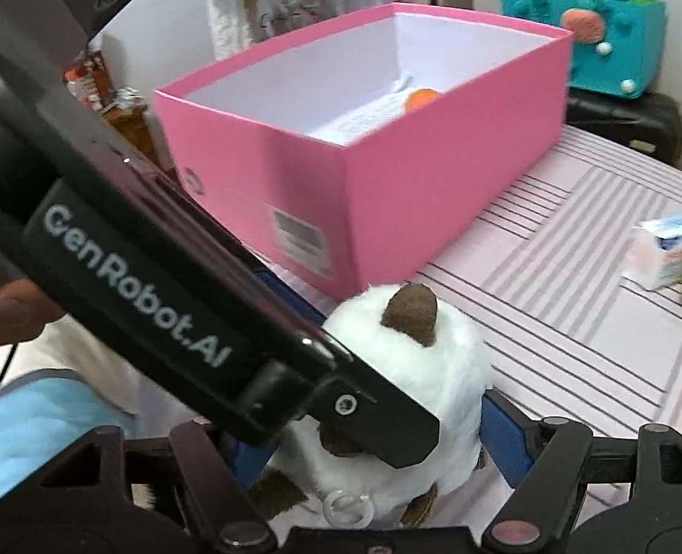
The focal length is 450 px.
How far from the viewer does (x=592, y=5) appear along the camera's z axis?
2.098 feet

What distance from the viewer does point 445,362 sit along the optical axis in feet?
0.409

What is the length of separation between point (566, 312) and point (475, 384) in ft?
0.464

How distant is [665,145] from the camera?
27.11 inches

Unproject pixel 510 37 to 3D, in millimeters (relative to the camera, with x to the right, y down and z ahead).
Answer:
(146, -215, 349)

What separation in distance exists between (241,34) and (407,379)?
1.197 meters

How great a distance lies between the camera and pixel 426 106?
0.732ft

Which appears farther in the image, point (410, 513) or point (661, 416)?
point (661, 416)

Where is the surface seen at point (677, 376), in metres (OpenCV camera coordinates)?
(0.177, 0.051, 0.191)

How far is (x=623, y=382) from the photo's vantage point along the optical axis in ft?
0.645

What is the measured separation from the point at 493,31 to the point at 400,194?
240 millimetres

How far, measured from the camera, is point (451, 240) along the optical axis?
29.5 cm

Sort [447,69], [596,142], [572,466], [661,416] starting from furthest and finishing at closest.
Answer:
1. [447,69]
2. [596,142]
3. [661,416]
4. [572,466]

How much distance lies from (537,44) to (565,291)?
22.8 cm

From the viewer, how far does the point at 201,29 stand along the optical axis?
151.8 centimetres

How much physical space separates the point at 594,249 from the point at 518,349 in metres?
0.104

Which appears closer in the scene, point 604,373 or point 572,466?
point 572,466

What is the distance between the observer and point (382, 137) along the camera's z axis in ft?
0.692

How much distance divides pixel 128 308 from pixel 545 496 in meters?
0.073

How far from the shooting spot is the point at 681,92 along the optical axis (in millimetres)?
755

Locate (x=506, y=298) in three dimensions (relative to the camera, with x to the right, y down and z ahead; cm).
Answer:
(9.4, 1.2, 25.2)

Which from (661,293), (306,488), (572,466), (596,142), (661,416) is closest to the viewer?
(572,466)

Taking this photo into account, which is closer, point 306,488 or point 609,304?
point 306,488
